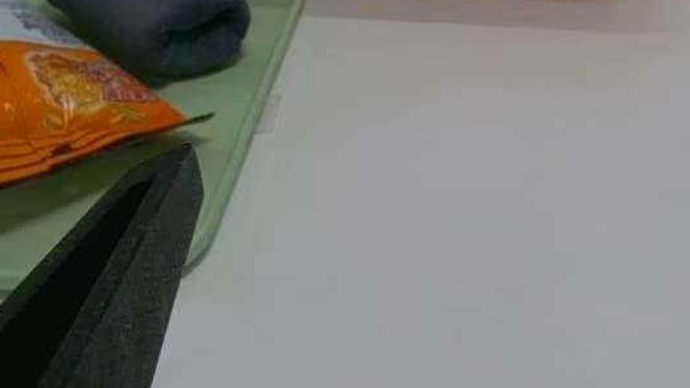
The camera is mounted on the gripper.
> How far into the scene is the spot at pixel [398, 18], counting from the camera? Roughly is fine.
18 in.
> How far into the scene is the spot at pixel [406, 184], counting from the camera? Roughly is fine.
13 in.
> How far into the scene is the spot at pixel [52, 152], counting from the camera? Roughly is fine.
13 in.
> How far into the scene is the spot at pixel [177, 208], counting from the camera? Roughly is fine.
4 in.
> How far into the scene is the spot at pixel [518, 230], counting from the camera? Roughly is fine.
13 in.
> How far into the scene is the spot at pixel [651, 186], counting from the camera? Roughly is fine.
13 in.
